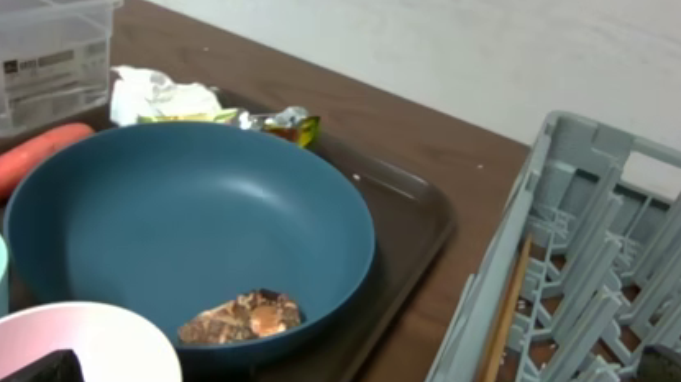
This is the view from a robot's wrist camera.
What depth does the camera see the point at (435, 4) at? 581 millimeters.
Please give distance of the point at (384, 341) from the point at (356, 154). 205 millimeters.
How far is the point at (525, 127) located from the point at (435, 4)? 169 millimeters.
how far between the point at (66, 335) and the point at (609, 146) 397 millimeters.
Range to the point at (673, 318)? 347 millimeters.
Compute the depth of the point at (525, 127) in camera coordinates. 594 millimeters.
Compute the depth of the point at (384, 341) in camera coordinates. 320 millimeters.
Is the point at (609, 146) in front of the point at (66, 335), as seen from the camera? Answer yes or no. No.
